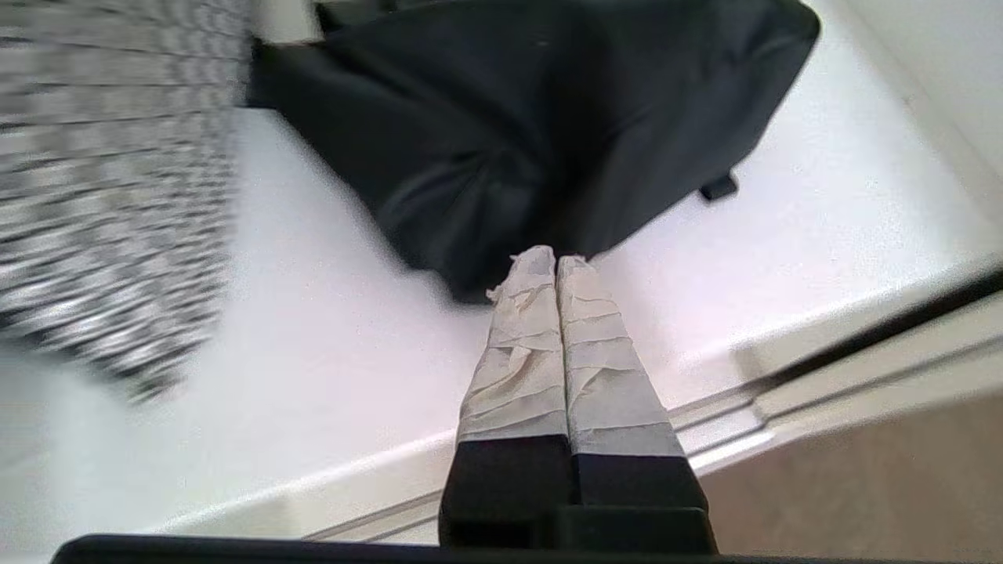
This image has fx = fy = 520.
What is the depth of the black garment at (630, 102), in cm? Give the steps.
Actual span ≈ 32.9 cm
Edge pixels: (347, 181), (807, 53)
Span in the image = √((807 − 347)² + (181 − 53)²) = 477 px
Depth = focal length × actual span / span in the image = 520 × 32.9 / 477 = 35.9 cm
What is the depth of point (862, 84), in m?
0.53
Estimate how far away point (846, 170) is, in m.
0.47
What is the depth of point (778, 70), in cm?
35.6
